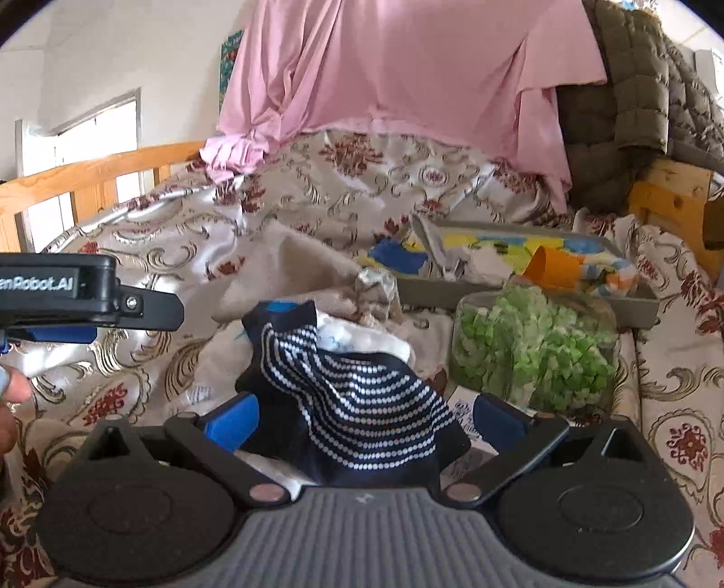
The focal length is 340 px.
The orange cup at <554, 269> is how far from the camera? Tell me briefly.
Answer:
Depth: 292mm.
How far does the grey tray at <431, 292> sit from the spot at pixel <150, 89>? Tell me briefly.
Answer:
They're about 1597mm apart.
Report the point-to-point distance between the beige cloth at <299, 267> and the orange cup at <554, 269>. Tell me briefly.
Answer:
Approximately 242mm.
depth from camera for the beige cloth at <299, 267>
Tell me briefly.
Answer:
272mm from the camera.
